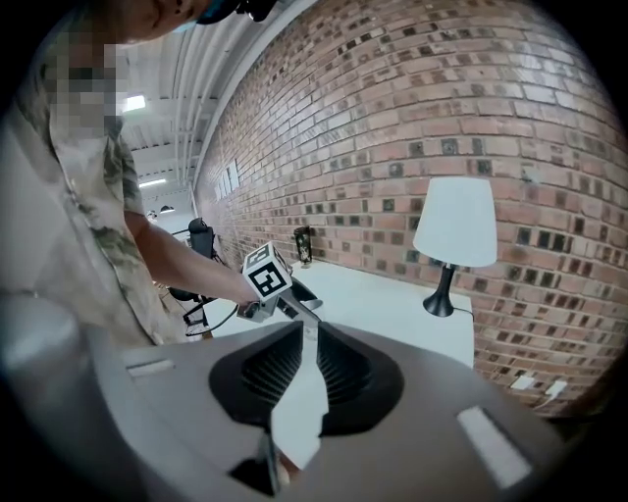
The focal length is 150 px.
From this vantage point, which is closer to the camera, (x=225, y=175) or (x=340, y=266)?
(x=340, y=266)

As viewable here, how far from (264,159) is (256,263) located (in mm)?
950

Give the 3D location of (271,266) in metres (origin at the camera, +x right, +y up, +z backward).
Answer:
(-0.073, -0.029, -0.241)

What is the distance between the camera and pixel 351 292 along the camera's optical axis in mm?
517

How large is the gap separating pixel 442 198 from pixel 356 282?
41.6cm

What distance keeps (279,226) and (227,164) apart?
46.05 inches

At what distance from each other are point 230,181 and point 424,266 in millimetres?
1865

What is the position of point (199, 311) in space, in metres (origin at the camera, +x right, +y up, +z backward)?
(-1.496, -0.816, -1.557)

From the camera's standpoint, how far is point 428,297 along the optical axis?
39.3 centimetres

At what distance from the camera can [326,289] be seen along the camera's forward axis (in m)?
0.557

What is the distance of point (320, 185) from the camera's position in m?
0.663

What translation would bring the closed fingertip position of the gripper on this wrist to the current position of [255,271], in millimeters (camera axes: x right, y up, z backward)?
(-93, 15, -131)

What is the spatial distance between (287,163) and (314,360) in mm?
889

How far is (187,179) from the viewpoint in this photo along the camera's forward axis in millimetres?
3274

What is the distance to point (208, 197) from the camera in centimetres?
263.1

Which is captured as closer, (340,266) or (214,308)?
(214,308)

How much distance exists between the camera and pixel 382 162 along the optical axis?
44.6cm

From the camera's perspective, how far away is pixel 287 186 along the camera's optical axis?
2.707 feet

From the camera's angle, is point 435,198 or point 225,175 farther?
point 225,175

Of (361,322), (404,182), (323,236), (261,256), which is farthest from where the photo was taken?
(323,236)

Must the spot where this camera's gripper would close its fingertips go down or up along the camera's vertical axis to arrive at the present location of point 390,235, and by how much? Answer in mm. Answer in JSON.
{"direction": "up", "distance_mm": 100}

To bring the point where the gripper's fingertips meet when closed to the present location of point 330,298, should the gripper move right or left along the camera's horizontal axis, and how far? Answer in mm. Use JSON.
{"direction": "right", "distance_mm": 60}

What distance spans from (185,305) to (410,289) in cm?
264.9

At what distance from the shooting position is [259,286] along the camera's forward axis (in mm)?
244

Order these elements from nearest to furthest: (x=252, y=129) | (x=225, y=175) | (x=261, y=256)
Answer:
1. (x=261, y=256)
2. (x=252, y=129)
3. (x=225, y=175)

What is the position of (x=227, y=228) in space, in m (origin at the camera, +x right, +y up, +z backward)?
(-1.348, 0.302, -2.076)

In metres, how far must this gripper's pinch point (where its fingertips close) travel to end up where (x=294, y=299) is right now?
0.186
